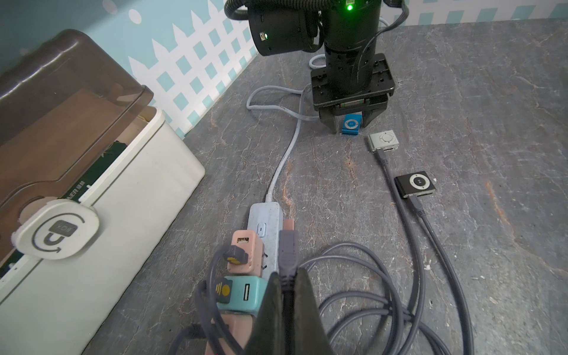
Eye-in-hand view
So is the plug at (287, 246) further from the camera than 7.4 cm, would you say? Yes.
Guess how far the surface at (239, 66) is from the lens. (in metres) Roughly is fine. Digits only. 0.62
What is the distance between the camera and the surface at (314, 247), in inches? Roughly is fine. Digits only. 10
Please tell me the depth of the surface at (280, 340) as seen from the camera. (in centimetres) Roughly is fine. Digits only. 6
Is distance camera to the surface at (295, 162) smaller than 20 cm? No.
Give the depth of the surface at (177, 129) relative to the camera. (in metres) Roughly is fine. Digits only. 0.49
